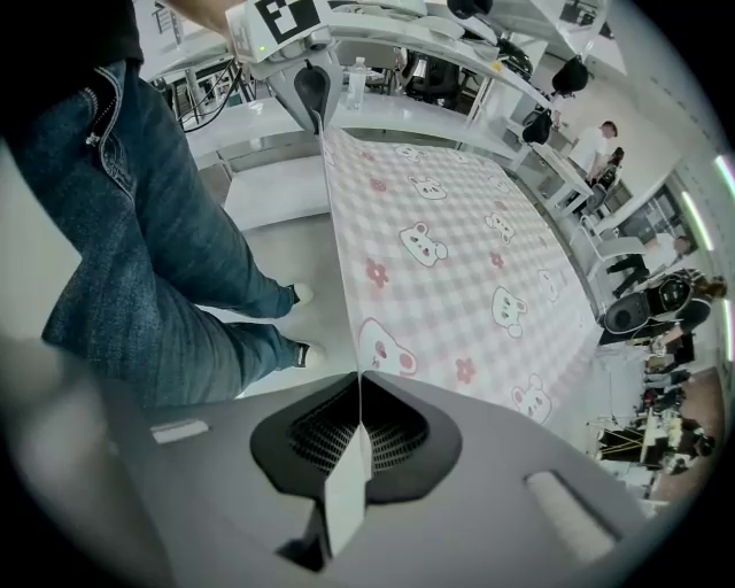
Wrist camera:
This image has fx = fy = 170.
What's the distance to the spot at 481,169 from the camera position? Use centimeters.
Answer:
41.2 cm.
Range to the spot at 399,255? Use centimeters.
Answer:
24.1 cm.
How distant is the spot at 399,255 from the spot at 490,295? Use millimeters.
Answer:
166 mm.
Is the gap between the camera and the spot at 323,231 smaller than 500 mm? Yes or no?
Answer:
No.
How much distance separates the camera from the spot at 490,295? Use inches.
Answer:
9.6 in.
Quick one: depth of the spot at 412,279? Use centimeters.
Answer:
23.1 cm.
